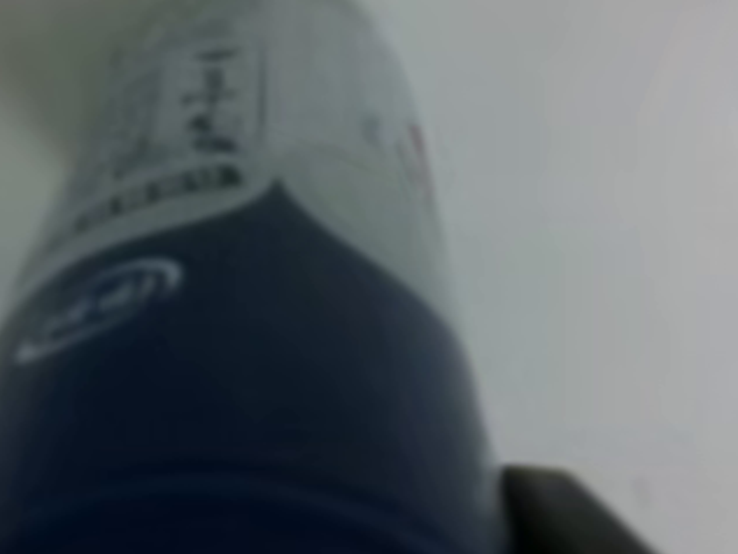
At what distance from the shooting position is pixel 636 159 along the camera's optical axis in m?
0.23

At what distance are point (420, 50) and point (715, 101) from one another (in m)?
0.05

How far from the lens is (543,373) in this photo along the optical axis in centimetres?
24.4

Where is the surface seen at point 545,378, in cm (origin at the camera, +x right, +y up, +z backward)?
(3.0, -1.7, -24.4)

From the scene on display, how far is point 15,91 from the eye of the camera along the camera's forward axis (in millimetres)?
223

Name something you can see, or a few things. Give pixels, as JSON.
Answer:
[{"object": "can", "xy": [229, 380]}]

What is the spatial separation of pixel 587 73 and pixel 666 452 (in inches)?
2.73

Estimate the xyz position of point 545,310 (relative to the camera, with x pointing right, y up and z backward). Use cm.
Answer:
(2.9, -0.6, -23.9)

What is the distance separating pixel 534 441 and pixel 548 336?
0.02m

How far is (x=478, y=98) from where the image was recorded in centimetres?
22.5

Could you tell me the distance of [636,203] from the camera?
232 millimetres

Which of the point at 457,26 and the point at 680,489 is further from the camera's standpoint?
the point at 680,489

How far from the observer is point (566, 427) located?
24.8cm

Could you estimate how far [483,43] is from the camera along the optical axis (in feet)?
0.72

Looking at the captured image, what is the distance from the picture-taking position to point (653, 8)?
0.22m

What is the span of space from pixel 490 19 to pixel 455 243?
0.121ft
